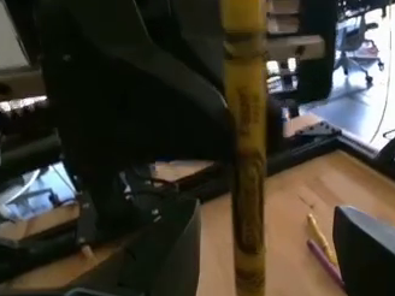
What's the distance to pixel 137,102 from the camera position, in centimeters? It's about 11.2 centimeters away.
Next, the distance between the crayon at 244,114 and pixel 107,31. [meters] ~0.058 meters
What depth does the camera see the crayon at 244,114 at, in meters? Estimated at 0.086 meters.
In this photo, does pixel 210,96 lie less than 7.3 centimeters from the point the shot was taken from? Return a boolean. False
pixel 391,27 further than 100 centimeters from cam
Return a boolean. True
